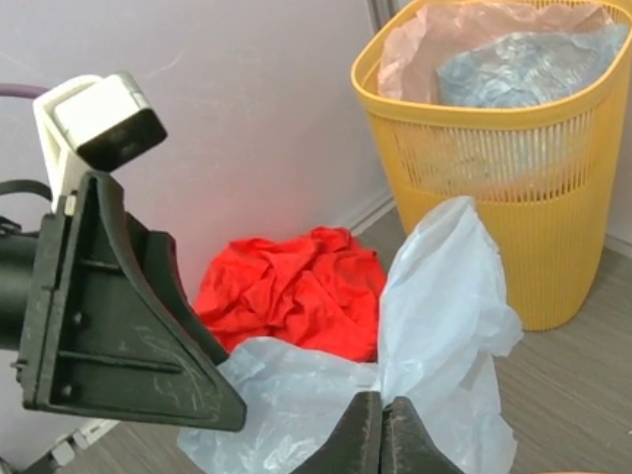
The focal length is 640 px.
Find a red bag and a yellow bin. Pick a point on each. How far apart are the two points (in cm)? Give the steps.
Red bag: pixel (293, 291), depth ~ 78.1 cm
Yellow bin: pixel (525, 157), depth ~ 54.0 cm
Gap in the image plane ~ 25.6 cm
Depth gap = 78.1 - 54.0 = 24.1 cm
Straight-line distance = sqrt(gap in the image plane**2 + depth gap**2) = sqrt(25.6**2 + 24.1**2) = 35.2 cm
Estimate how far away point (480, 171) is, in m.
0.564
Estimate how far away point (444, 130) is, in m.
0.540
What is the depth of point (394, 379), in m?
0.163
